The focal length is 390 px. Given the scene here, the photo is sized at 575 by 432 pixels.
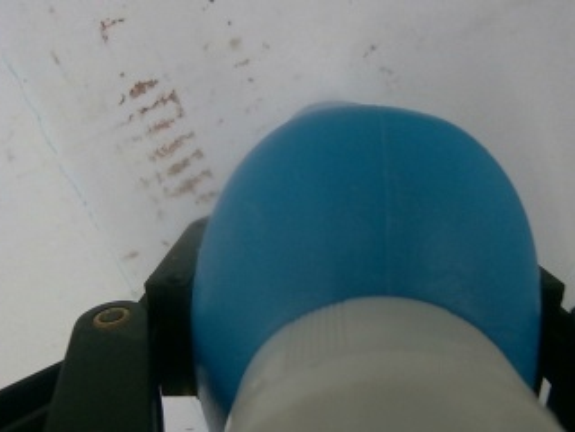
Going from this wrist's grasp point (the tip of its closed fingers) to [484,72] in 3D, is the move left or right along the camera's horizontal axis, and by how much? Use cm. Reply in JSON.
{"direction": "right", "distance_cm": 8.9}

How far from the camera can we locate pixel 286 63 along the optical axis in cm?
20.4

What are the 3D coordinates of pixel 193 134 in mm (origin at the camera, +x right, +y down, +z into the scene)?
(-52, -45, 215)

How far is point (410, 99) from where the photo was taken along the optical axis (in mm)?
204

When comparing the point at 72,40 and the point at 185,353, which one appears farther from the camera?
the point at 72,40

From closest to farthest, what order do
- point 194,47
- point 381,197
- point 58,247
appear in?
point 381,197
point 194,47
point 58,247

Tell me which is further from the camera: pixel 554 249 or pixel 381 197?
pixel 554 249

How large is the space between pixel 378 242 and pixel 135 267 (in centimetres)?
20.2

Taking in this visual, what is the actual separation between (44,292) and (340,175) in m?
0.244

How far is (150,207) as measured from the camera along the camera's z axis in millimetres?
227

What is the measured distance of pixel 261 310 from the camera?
0.070m

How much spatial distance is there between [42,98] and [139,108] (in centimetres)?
5.5

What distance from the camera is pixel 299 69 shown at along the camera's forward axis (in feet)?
0.669

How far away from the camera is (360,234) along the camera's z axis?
69 millimetres

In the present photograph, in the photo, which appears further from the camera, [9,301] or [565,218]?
[9,301]

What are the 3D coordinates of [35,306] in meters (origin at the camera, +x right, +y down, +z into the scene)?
(-0.160, 0.058, 0.249)

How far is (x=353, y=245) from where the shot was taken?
0.069m

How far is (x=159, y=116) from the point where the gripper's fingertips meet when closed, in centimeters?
14.5

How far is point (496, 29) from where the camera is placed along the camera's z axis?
194 millimetres

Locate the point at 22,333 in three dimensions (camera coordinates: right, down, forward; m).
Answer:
(-0.172, 0.077, 0.254)

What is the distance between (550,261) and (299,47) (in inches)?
7.33

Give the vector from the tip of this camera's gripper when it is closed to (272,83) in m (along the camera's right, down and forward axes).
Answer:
(-0.021, -0.077, 0.094)

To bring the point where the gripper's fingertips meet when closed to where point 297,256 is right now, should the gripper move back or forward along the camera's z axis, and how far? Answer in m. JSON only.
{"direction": "back", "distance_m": 0.042}

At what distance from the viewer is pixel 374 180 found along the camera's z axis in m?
0.072

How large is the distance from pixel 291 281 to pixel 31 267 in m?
0.236

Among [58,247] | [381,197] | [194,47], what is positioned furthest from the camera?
[58,247]

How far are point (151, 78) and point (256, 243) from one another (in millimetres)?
171
